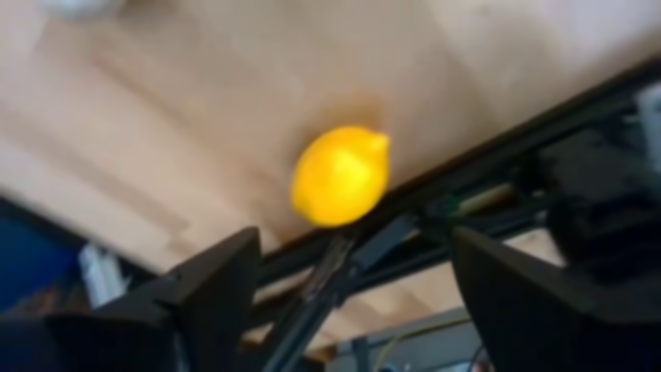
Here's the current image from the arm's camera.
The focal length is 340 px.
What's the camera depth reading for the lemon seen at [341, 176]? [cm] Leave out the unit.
17.1
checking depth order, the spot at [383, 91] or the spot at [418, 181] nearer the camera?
spot at [383, 91]
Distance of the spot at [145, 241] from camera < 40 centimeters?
yes
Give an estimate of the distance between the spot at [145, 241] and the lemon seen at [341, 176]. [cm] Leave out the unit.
21.5
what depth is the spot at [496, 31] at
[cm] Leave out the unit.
15.5
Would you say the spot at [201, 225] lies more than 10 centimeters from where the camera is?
yes
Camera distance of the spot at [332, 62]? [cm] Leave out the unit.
17.3
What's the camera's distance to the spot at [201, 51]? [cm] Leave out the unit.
17.5
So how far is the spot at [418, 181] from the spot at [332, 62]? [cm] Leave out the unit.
9.1
